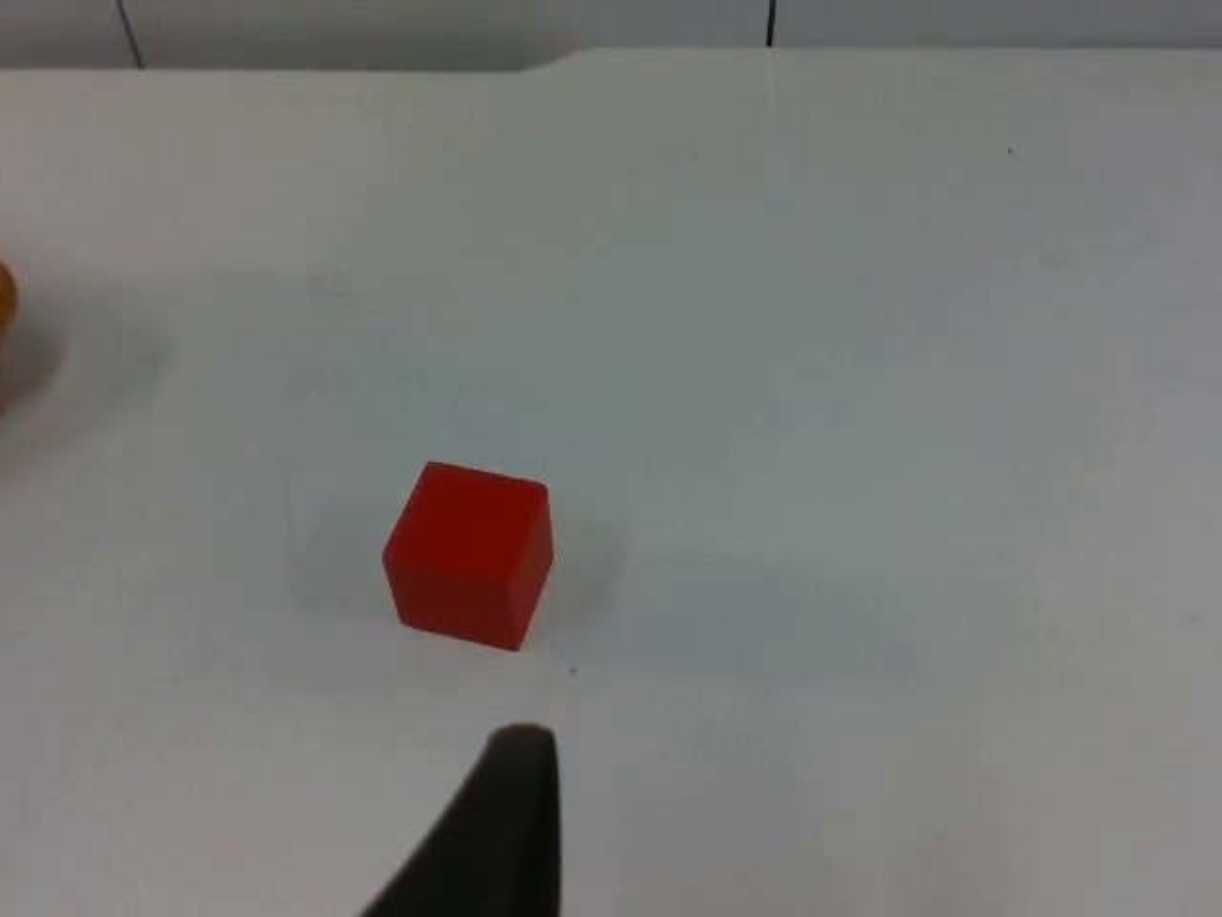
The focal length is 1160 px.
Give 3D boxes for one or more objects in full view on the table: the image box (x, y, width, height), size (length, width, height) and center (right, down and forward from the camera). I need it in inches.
red cube: [382, 462, 172, 188], [2.0, 1.9, 2.0], [-2.0, 1.6, 17.6] in

